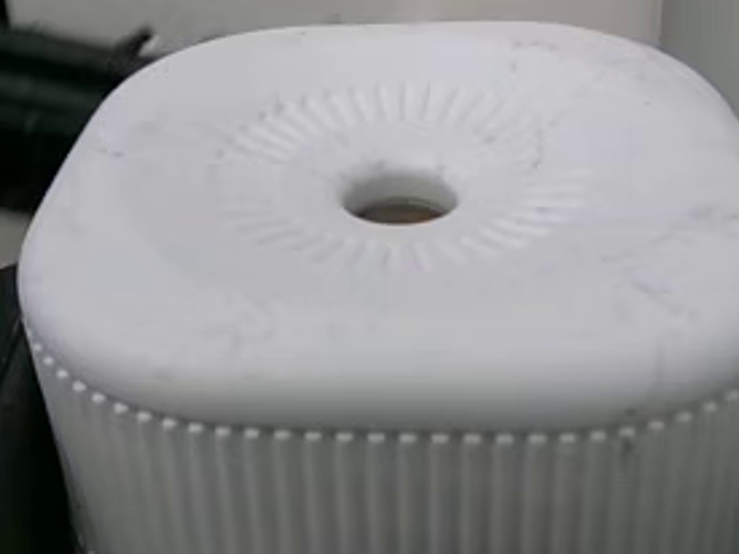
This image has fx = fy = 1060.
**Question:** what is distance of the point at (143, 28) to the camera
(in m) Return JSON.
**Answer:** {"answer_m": 0.128}

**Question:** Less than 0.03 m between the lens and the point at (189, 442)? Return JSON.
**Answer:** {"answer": false}

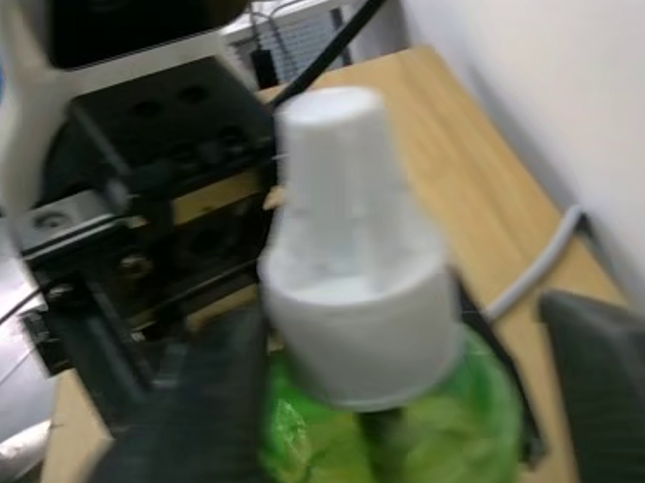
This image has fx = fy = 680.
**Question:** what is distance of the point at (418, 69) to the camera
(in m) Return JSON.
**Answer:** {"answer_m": 0.559}

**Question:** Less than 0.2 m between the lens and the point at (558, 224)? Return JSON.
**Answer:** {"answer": false}

